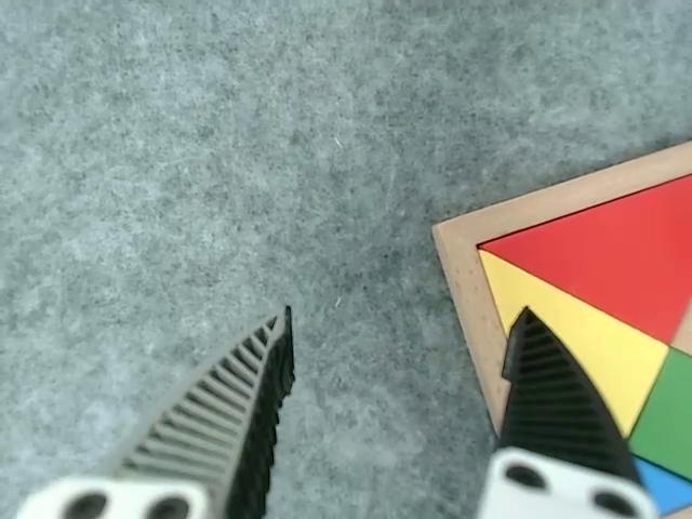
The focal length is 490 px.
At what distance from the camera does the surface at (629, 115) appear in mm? 152
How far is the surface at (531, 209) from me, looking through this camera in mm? 144
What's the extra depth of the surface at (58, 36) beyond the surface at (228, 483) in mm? 67
